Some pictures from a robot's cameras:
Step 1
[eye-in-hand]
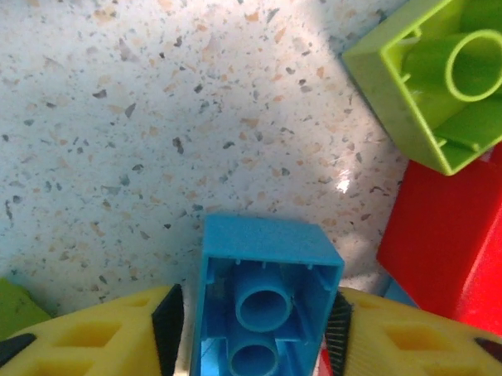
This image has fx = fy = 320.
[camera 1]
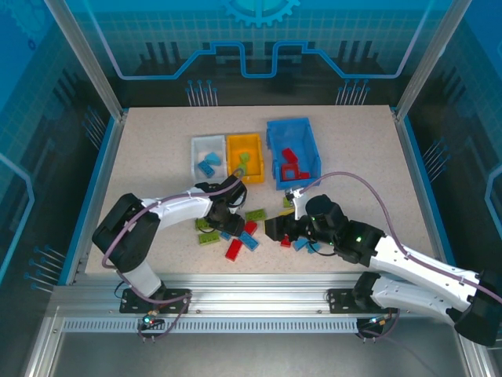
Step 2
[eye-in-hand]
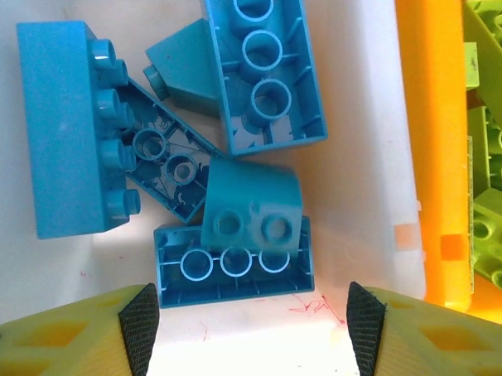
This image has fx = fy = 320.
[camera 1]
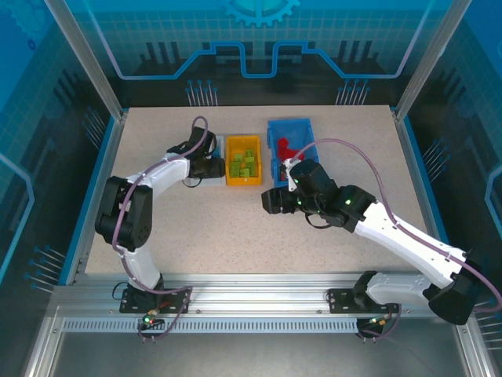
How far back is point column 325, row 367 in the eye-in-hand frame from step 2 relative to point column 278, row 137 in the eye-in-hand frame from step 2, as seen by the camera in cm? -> Roughly 6 cm
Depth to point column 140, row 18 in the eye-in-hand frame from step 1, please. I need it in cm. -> Roughly 7 cm
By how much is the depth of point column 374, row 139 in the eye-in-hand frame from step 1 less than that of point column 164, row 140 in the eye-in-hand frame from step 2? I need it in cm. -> 4 cm
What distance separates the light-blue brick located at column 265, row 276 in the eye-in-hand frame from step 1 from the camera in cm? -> Roughly 8 cm
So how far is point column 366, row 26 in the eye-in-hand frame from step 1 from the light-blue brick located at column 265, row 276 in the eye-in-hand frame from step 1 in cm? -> Roughly 6 cm
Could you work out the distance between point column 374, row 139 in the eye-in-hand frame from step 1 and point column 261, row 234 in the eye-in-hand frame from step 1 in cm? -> Roughly 4 cm
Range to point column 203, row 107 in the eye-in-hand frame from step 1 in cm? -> Roughly 8 cm
